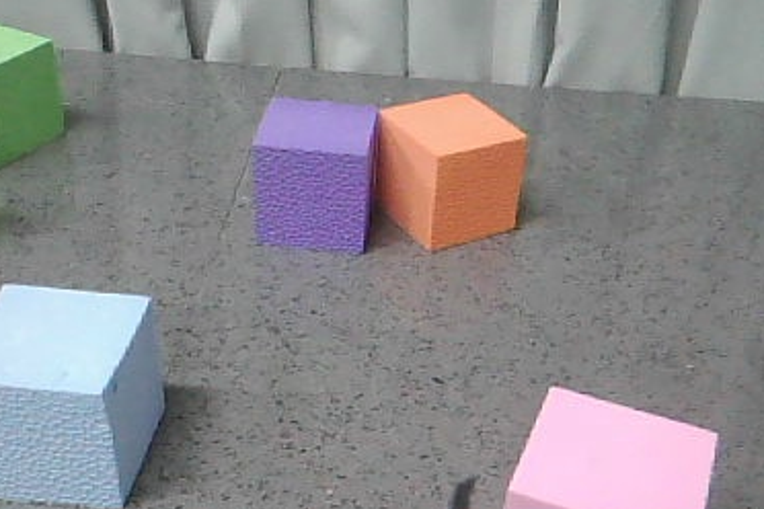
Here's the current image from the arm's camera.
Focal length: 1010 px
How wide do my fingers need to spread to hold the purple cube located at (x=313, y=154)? 0.062 m
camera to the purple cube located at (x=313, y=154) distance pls 0.519 m
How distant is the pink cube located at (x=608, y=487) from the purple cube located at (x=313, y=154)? 0.262 m
